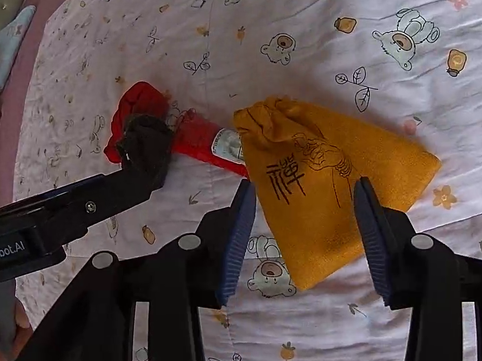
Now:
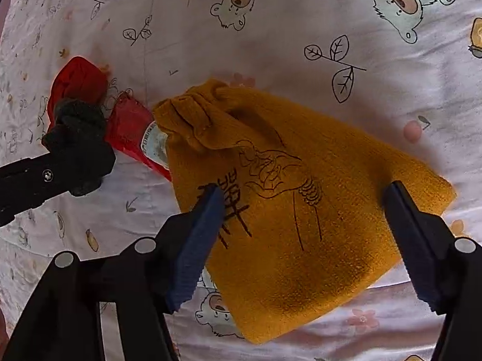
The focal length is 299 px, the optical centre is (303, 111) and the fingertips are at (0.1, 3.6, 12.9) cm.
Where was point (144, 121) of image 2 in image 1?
[212, 130]
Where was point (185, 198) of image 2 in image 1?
[256, 174]
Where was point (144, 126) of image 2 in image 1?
[213, 133]
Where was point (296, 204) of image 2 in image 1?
[334, 176]
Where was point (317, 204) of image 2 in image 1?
[348, 175]
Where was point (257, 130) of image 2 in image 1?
[307, 127]
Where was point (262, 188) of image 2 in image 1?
[313, 163]
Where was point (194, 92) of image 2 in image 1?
[261, 104]
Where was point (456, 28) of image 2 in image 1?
[438, 57]
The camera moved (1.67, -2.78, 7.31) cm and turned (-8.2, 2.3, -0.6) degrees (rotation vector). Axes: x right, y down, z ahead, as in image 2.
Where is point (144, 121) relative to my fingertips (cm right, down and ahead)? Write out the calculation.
Match in image 1: (212, 130)
Lens distortion: too large to triangulate
Estimated depth: about 18.1 cm
Right of the camera: about -10.8 cm
Down from the camera: about 0.6 cm
From the fingertips = (right, down, depth) - fingertips = (-10.8, 0.6, 18.1) - (0.1, 3.6, 12.9) = (-10.9, -3.0, 5.2) cm
Would closing now pinch that exact spot? no
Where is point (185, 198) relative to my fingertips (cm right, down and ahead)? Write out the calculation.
Match in image 1: (256, 174)
Lens distortion: large, but it mostly cancels out here
Corrected for the turn = (256, 174) rotated by (8.2, -2.3, 0.6) degrees = (244, 130)
Shift in y = 130 - 198 = -68 px
Pixels from centre = 130 - 111 = 19 px
Depth = (focal length * move down - pixels from centre * move ahead) / shift = (299 * (-2.78) - 19 * 7.31) / (-68) = (-831.22 - 138.89) / (-68) = -970.11 / (-68) = 14.3 cm
Right of the camera: about -6.2 cm
Down from the camera: about 4.6 cm
From the fingertips = (right, down, depth) - fingertips = (-6.2, 4.6, 14.3) - (0.1, 3.6, 12.9) = (-6.3, 1.0, 1.4) cm
Would closing now pinch that exact spot? no
